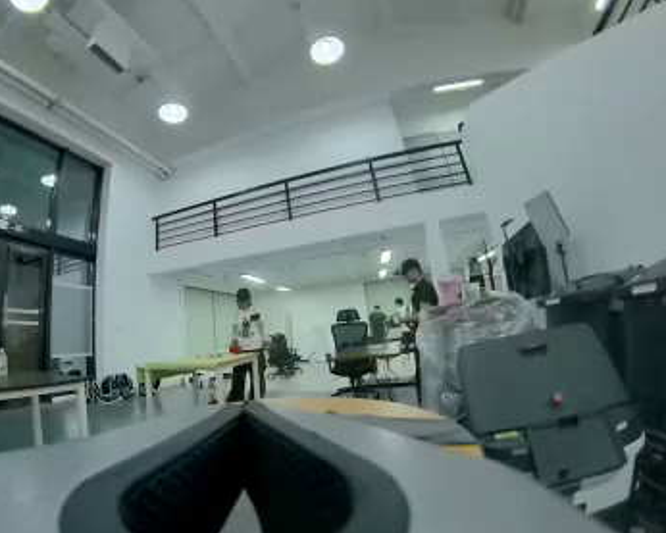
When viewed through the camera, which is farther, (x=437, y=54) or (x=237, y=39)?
(x=437, y=54)

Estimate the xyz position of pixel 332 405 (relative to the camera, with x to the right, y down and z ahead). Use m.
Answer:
(0.015, 0.537, 1.093)

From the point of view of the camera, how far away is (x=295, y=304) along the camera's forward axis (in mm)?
8329

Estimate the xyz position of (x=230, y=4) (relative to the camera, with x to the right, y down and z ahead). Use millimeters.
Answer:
(-1356, -4288, 3556)

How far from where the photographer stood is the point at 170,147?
17.933 ft

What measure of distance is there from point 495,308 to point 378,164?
4.066 meters

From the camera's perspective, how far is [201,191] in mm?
5485

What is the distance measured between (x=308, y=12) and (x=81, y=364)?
734.1 centimetres

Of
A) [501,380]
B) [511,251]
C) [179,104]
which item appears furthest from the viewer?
[179,104]

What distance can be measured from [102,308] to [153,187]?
3.047 m

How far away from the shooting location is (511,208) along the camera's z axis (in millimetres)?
3522

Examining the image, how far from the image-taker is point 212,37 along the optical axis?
3996 millimetres

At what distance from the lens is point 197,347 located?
258.42 inches

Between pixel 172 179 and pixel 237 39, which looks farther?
pixel 172 179

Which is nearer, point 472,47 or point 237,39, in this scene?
point 237,39

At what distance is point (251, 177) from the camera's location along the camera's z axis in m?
5.334

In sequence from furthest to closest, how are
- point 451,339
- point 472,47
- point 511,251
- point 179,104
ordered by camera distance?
point 472,47
point 179,104
point 511,251
point 451,339

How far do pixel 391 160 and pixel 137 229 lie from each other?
5.057 meters

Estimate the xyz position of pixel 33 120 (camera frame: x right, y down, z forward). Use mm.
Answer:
(-4436, -2388, 2645)

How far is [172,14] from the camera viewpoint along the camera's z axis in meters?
3.308

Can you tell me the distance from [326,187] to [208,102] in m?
3.303

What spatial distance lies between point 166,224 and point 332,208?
3537 mm

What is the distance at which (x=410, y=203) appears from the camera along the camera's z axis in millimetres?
4610
